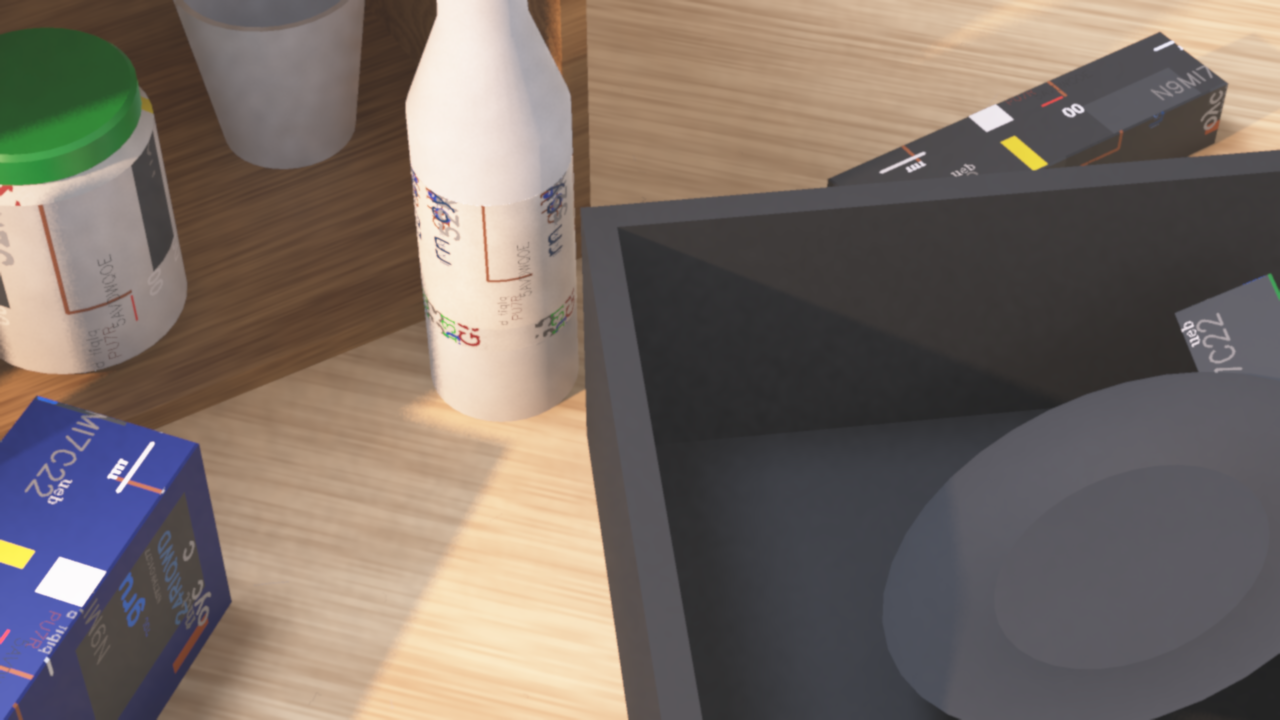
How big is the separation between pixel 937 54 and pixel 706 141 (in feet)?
0.415

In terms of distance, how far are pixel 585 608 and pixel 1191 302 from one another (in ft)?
0.853

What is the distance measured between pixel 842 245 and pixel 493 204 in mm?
128

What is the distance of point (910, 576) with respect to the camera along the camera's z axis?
0.788m

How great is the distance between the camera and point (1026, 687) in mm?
723

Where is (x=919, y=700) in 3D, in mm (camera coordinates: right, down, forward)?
(99, 121, 807)

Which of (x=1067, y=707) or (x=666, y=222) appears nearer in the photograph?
(x=1067, y=707)

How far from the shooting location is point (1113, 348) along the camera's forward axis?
88.5cm

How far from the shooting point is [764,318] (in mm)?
850

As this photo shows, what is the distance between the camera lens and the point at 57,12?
3.303 ft

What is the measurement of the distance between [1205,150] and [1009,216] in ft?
0.757

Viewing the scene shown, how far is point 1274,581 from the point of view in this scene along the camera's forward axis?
0.711 meters

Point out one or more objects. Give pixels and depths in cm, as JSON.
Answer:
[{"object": "plate", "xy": [1099, 557], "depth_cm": 76.5}]

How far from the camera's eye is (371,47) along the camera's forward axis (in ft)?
3.460

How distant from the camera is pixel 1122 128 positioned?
3.201ft

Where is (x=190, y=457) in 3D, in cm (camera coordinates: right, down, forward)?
(-15.3, 3.3, 77.5)

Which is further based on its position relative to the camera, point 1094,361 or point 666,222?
point 1094,361

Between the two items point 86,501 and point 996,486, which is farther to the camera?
point 996,486
